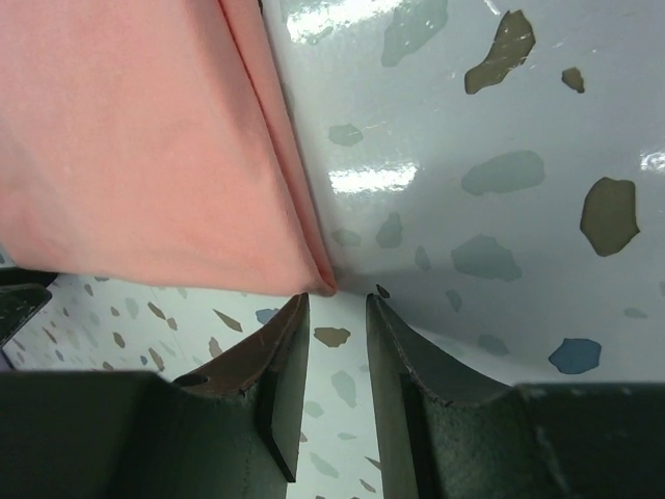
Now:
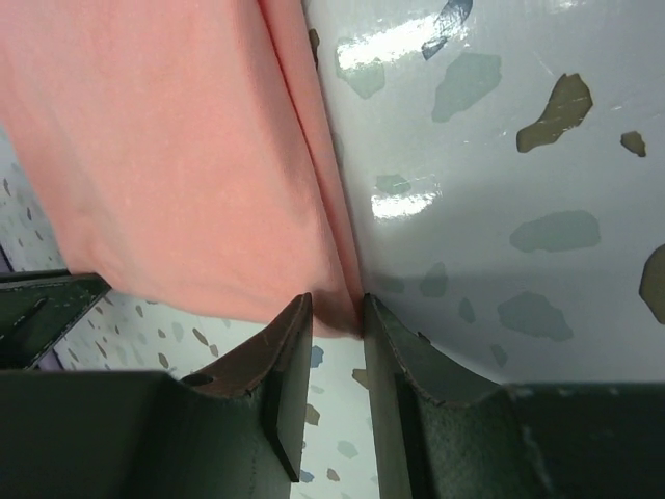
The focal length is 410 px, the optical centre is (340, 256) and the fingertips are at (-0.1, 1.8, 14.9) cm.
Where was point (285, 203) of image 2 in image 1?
[237, 159]
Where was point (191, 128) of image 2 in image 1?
[133, 84]
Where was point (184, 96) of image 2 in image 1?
[122, 48]
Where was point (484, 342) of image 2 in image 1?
[440, 289]
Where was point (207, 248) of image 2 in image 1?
[158, 215]
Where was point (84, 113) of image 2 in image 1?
[9, 73]
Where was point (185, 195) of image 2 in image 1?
[129, 158]
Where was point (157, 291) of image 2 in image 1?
[106, 264]
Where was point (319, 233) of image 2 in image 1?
[274, 188]
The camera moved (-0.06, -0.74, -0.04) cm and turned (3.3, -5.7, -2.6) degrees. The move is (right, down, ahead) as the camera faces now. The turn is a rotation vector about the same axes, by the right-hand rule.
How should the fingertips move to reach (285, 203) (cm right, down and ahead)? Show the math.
In image 1: (237, 159)
Lens distortion: small
Corrected for the turn = (237, 159) rotated by (-3.3, 5.7, 2.6) degrees = (284, 182)
Disparity in y = 182 - 203 = -21 px
Pixels from centre = 182 - 256 = -74 px
Depth = (focal length * move down - pixels from centre * move ahead) / disparity = (410 * (-0.74) - (-74) * (-0.04)) / (-21) = (-303.4 - 2.96) / (-21) = -306.36 / (-21) = 14.6 cm
Right of the camera = (x - centre x) * depth / focal length = (285 - 340) * 14.6 / 410 = -2.0 cm
Down from the camera = (y - centre y) * depth / focal length = (203 - 256) * 14.6 / 410 = -1.9 cm
From the fingertips = (right, down, depth) - fingertips = (-2.0, -1.9, 14.6) - (-0.1, 1.8, 14.9) = (-1.9, -3.7, -0.3) cm
Would the fingertips close on that exact spot? no
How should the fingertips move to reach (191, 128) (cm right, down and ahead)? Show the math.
In image 1: (133, 84)
Lens distortion: small, but the shift is too small to rely on once the turn is undone
Estimated depth ~ 15.4 cm
Right of the camera = (x - centre x) * depth / focal length = (191 - 340) * 15.4 / 410 = -5.6 cm
Down from the camera = (y - centre y) * depth / focal length = (128 - 256) * 15.4 / 410 = -4.8 cm
From the fingertips = (right, down, depth) - fingertips = (-5.6, -4.8, 15.4) - (-0.1, 1.8, 14.9) = (-5.5, -6.6, 0.5) cm
Would the fingertips close on that exact spot? no
